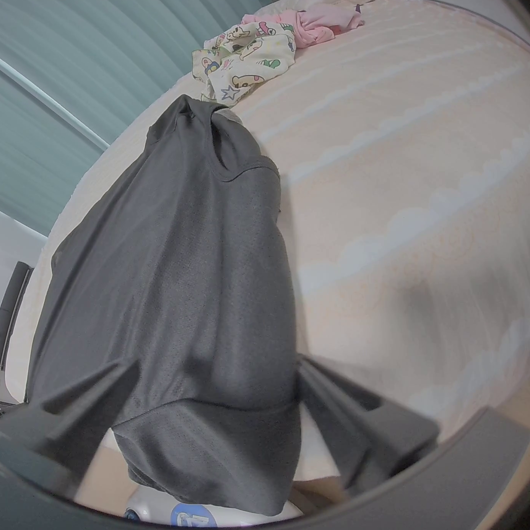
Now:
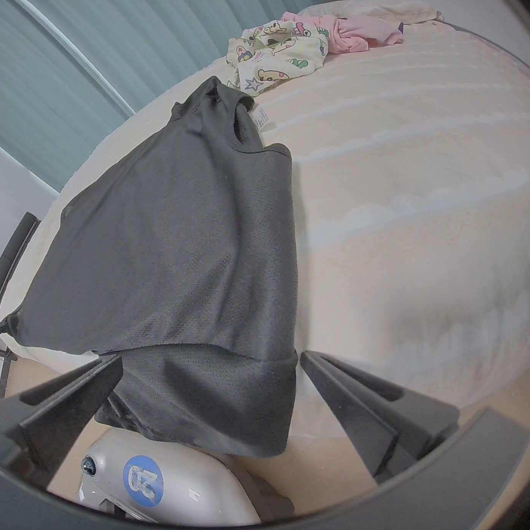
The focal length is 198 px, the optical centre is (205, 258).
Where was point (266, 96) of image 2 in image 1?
[245, 103]
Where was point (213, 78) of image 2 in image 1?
[183, 96]
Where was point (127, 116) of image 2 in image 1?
[101, 149]
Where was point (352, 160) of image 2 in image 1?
[368, 157]
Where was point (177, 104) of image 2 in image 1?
[151, 128]
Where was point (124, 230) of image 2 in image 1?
[121, 277]
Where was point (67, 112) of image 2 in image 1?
[42, 156]
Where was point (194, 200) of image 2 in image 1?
[196, 233]
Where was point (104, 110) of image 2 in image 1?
[78, 148]
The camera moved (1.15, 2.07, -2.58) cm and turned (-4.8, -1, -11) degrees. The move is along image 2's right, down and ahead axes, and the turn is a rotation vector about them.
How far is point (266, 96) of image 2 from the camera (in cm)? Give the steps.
Match in image 1: (245, 103)
Lens distortion: too large to triangulate
Estimated depth ≈ 23.8 cm
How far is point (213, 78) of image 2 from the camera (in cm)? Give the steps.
Match in image 1: (183, 96)
Lens distortion: too large to triangulate
Estimated depth ≈ 34.6 cm
